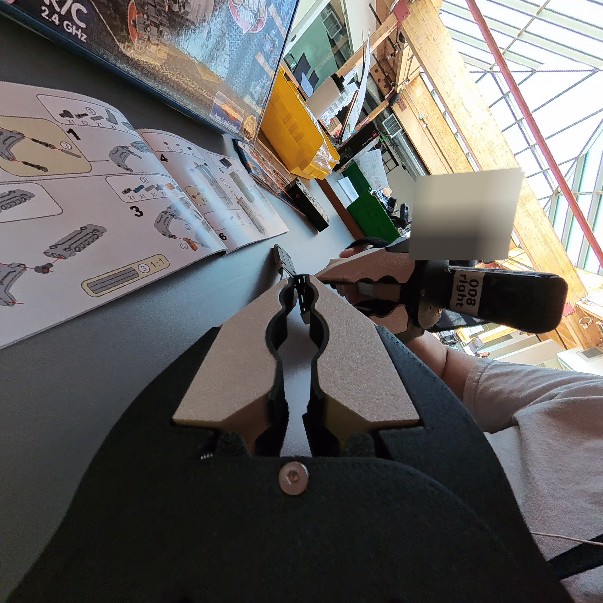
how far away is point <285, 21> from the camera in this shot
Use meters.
0.300 meters
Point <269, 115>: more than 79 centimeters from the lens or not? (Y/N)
N
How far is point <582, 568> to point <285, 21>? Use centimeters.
58.7 centimeters
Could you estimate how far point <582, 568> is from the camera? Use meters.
0.188 meters
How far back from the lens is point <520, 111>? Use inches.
191.3 inches
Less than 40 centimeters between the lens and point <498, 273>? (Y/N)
Y
